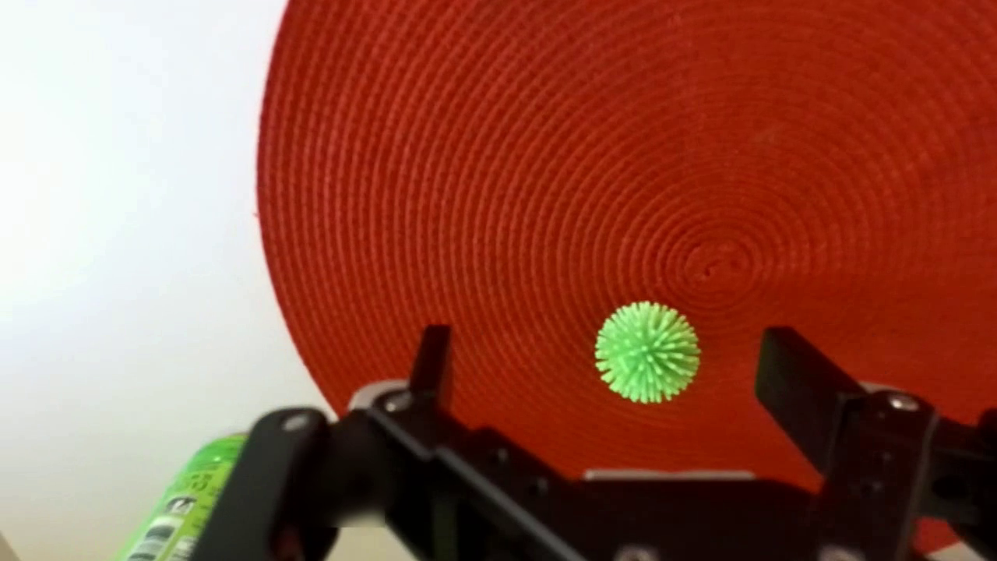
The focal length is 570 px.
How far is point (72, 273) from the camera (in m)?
0.267
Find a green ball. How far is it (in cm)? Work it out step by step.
Location: (645, 341)
Endpoints: (595, 352), (699, 352)
Size in pixels = 699 - 595 = 104 px
Real size ≈ 3.8 cm
Depth = focal length * real size / size in pixels = 570 * 3.8 / 104 = 20.8 cm
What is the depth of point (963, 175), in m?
0.205
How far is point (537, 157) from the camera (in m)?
0.217
